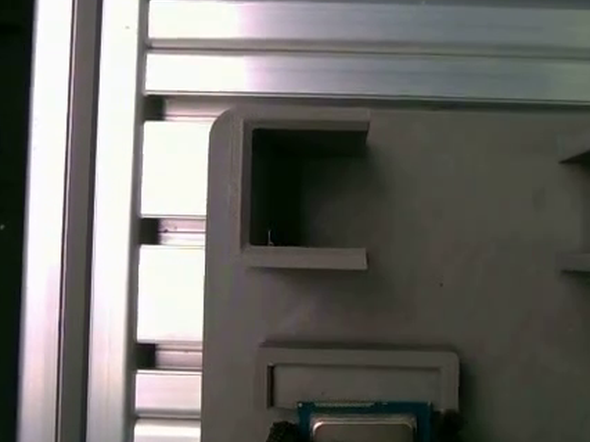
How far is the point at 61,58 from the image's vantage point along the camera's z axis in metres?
0.184

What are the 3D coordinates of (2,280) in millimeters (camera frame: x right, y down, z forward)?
(-553, 113, 1067)

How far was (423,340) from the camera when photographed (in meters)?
0.166

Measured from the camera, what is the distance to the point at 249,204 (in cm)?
13.4

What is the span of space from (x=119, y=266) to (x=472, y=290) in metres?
0.113

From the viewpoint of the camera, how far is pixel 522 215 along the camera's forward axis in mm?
165

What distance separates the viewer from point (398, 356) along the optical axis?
15.6 centimetres

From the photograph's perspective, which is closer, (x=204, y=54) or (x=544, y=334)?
(x=544, y=334)

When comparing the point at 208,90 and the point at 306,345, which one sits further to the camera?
the point at 208,90

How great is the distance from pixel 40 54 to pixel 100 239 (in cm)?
6.4

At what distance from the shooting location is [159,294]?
0.593 feet

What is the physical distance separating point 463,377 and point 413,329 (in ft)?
0.070

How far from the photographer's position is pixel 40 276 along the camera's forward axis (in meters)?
0.182

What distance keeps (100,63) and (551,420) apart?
184 mm

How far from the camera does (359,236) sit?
16.9 centimetres

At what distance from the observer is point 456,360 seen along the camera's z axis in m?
0.155

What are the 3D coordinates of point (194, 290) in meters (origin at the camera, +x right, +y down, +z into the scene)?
(-0.032, 0.022, 0.179)

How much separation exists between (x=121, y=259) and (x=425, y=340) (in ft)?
0.330

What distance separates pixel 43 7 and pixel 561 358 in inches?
7.87

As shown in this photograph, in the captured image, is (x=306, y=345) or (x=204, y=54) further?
(x=204, y=54)

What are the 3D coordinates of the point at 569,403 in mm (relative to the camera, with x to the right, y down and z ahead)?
(84, 56, 161)
